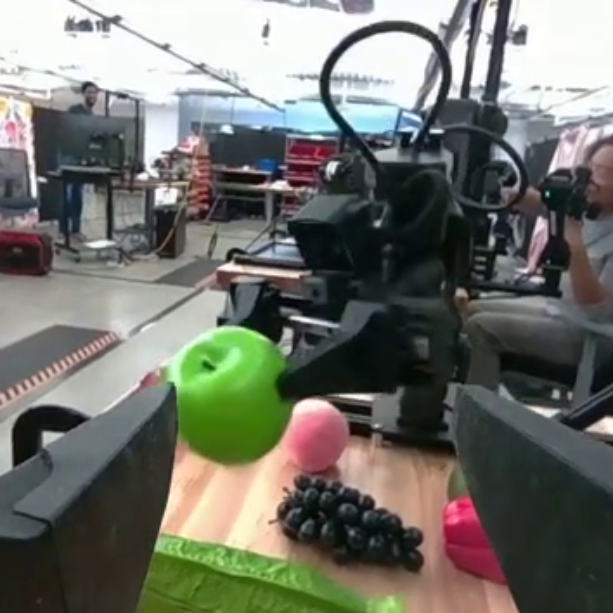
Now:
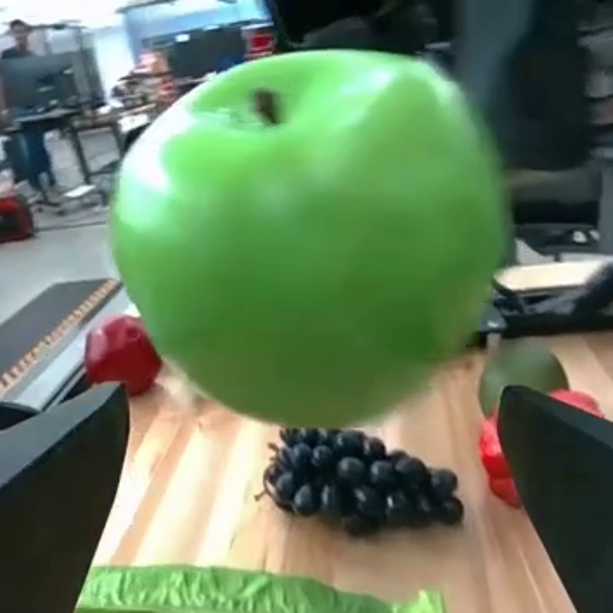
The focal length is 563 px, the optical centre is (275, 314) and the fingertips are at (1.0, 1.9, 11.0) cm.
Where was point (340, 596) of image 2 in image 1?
[334, 585]
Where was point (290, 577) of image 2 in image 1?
[301, 567]
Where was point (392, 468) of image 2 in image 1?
[378, 517]
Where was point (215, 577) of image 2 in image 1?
[248, 556]
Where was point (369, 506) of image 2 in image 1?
[357, 541]
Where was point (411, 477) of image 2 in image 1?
[390, 527]
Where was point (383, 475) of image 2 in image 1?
[371, 520]
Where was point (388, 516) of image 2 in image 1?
[369, 552]
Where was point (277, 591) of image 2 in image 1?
[292, 573]
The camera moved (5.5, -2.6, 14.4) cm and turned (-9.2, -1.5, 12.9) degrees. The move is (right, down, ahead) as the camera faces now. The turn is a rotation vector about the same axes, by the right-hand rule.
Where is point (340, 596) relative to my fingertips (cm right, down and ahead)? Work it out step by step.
Same point in image 1: (334, 585)
Lens distortion: small
With the camera's turn undone = (334, 585) rotated by (9.2, 1.5, -12.9) degrees = (391, 462)
Parallax in y = 462 - 596 = -134 px
Pixels from centre = 462 - 314 = 148 px
Depth = (focal length * move down - pixels from centre * move ahead) / parallax = (563 * (-2.6) - 148 * 14.4) / (-134) = (-1463.8 - 2131.2) / (-134) = -3595 / (-134) = 26.8 cm
Right of the camera ~ 3.1 cm
Down from the camera ~ 13.6 cm
From the fingertips = (right, down, depth) - fingertips = (3.1, 13.6, 26.8) - (1.0, 1.9, 11.0) = (2.1, 11.7, 15.8) cm
Between the fingers? no
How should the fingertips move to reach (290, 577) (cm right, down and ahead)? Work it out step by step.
Same point in image 1: (301, 567)
Lens distortion: small
With the camera's turn undone = (301, 567) rotated by (9.2, 1.5, -12.9) degrees = (357, 453)
Parallax in y = 453 - 577 = -124 px
Pixels from centre = 453 - 314 = 139 px
Depth = (focal length * move down - pixels from centre * move ahead) / parallax = (563 * (-2.6) - 139 * 14.4) / (-124) = (-1463.8 - 2001.6) / (-124) = -3465.4 / (-124) = 27.9 cm
Right of the camera = (x - centre x) * depth / focal length = (290 - 275) * 27.9 / 563 = 0.7 cm
Down from the camera = (y - centre y) * depth / focal length = (577 - 314) * 27.9 / 563 = 13.0 cm
From the fingertips = (right, down, depth) - fingertips = (0.7, 13.0, 27.9) - (1.0, 1.9, 11.0) = (-0.3, 11.1, 16.9) cm
Between the fingers? no
